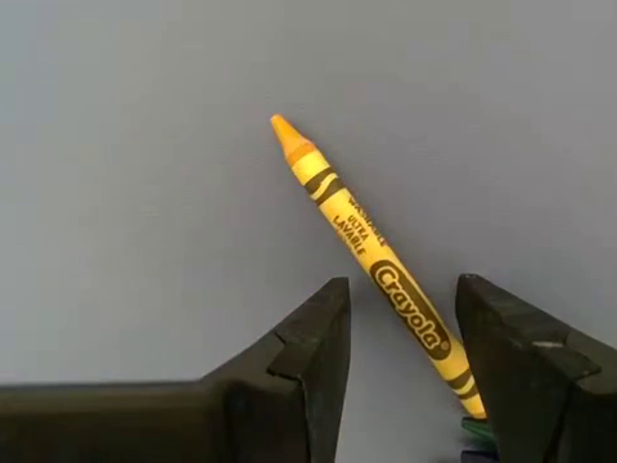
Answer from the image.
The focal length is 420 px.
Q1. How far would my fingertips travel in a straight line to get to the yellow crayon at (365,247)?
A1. 2.0 cm

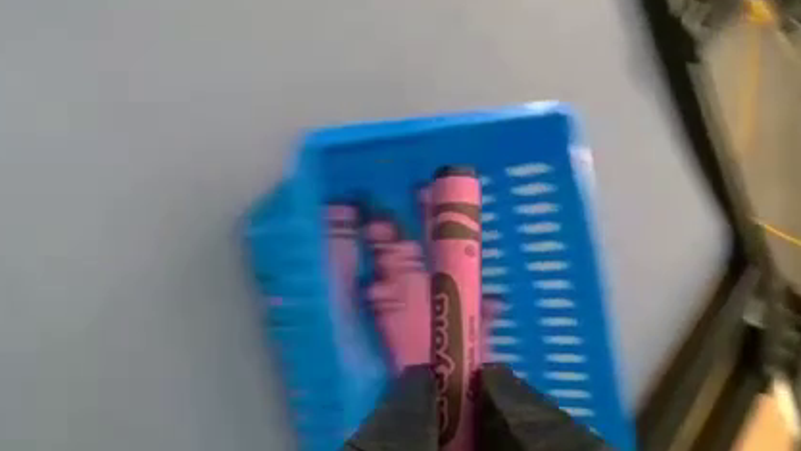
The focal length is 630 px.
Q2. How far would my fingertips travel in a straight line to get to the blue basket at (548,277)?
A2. 12.8 cm

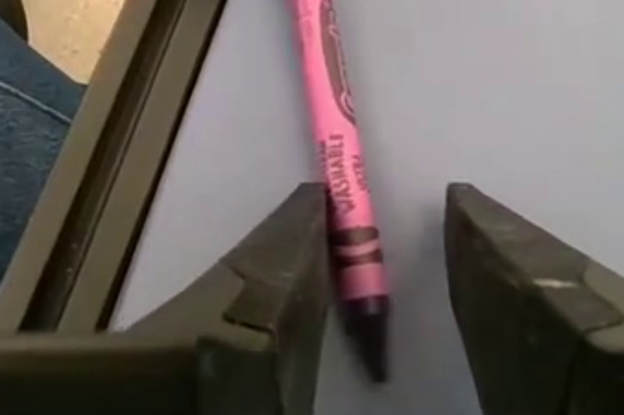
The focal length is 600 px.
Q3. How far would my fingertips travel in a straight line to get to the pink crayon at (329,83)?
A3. 2.8 cm

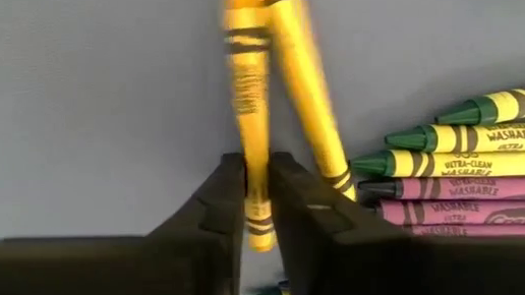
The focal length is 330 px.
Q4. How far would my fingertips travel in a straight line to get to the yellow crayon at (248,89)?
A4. 3.7 cm

